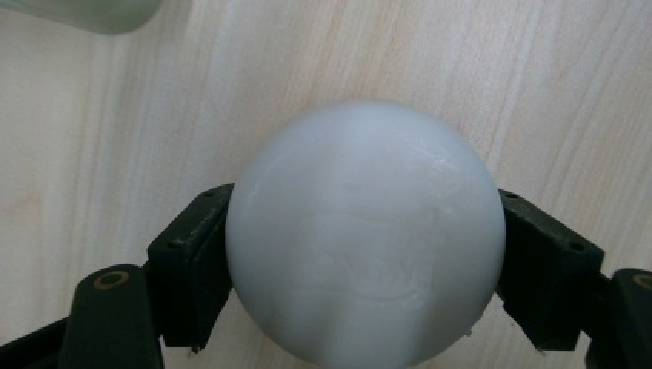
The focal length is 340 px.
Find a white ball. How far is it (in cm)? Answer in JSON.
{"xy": [365, 220], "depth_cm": 6.9}
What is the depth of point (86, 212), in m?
0.122
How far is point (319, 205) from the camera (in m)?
0.070
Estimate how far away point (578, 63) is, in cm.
11.4
